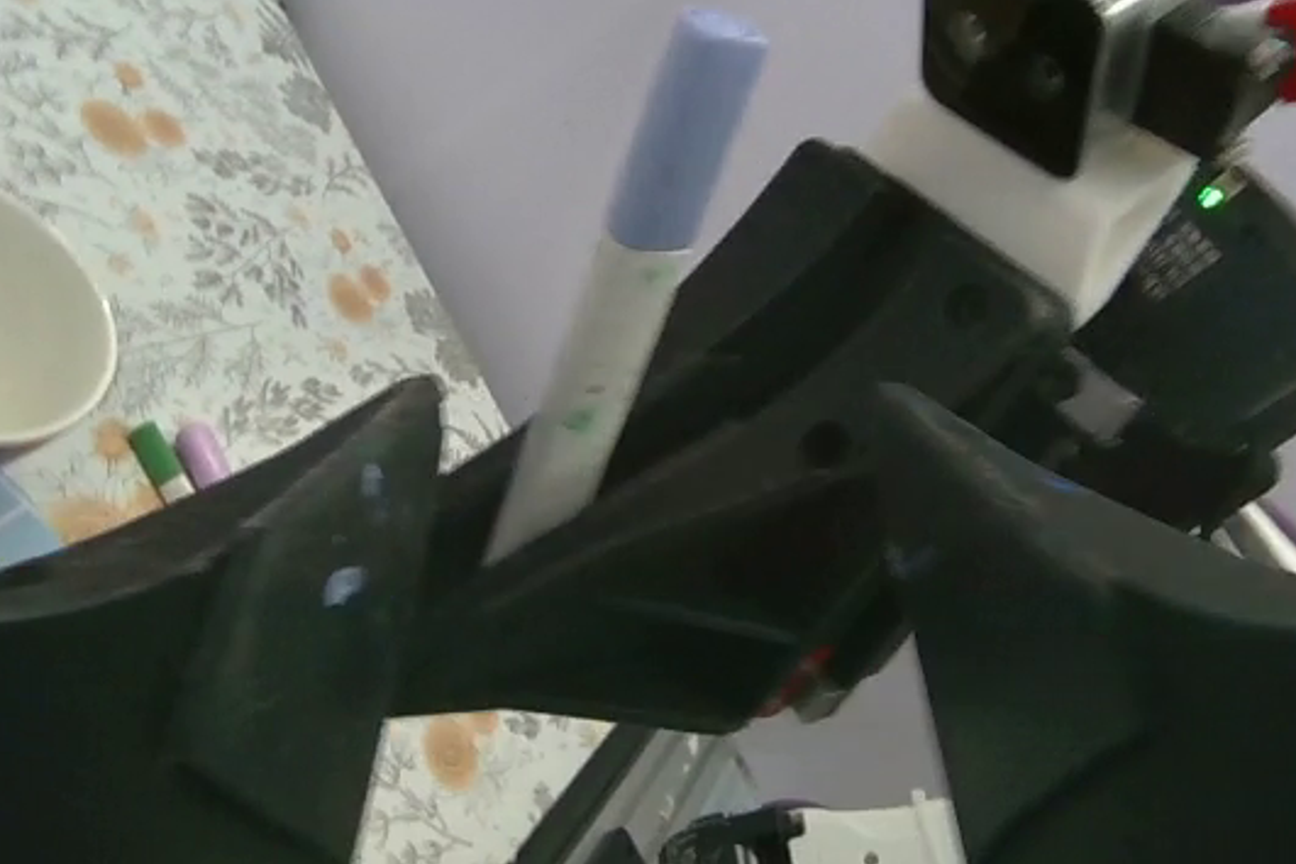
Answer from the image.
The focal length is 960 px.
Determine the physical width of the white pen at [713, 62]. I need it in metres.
0.012 metres

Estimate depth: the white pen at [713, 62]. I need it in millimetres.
115 millimetres

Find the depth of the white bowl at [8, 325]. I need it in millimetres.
370 millimetres

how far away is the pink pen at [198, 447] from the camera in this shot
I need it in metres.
0.457 metres

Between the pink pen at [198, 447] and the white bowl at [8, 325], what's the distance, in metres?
0.112 metres

